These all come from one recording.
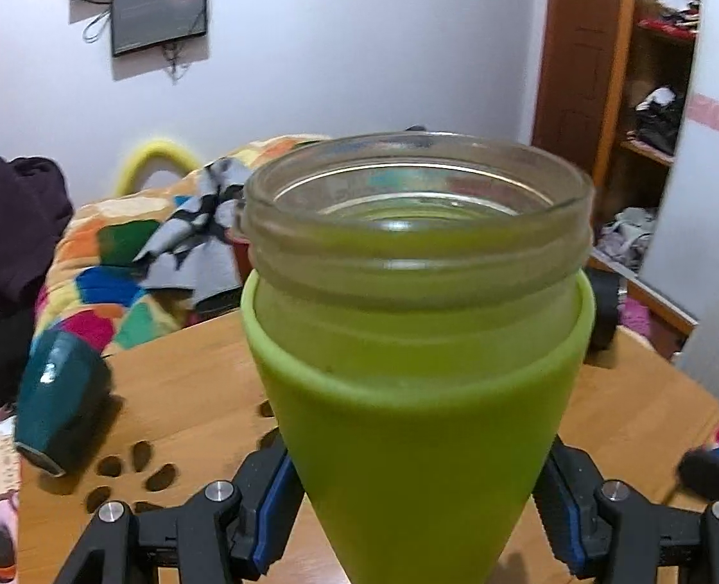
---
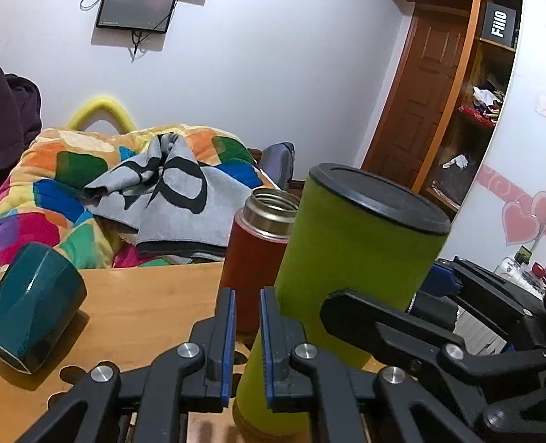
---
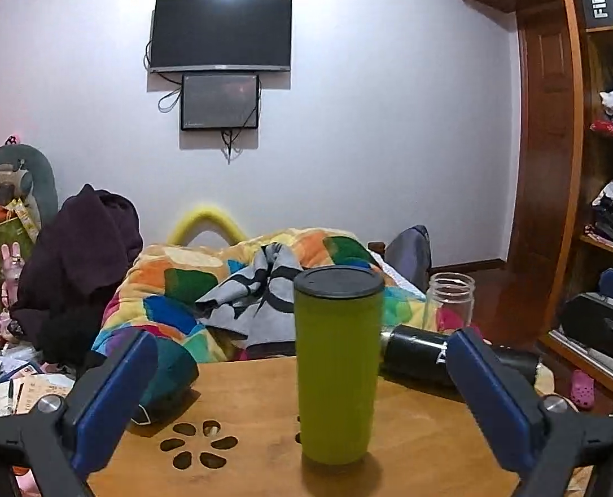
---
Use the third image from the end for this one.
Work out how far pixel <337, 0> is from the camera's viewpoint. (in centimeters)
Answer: 144.8 cm
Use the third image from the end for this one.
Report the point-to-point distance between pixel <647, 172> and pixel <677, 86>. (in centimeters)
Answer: 44.6 cm
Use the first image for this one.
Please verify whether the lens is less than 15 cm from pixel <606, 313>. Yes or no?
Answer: No
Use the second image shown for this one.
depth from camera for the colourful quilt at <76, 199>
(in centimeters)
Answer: 54.2 cm
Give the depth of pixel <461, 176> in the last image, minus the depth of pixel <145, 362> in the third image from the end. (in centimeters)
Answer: 189.8 cm
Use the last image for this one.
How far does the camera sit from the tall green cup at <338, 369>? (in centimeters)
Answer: 23.4 cm
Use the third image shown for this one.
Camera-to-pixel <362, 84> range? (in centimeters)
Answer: 183.9 cm
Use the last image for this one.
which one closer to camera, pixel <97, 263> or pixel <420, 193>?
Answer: Pixel <97, 263>
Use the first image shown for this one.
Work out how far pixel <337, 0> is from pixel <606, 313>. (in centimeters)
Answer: 183.9 cm
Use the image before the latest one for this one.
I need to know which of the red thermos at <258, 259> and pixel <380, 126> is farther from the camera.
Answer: Pixel <380, 126>
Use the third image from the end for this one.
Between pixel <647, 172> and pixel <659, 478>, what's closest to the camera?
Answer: Pixel <659, 478>
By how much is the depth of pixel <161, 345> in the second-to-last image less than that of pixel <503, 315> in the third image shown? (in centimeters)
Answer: 163.2 cm
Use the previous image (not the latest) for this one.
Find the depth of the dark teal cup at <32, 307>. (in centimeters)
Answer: 13.5 cm
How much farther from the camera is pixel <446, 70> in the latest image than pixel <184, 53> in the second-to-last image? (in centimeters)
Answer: 55.3 cm
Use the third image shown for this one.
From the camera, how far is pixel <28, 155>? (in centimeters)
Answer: 136.1 cm
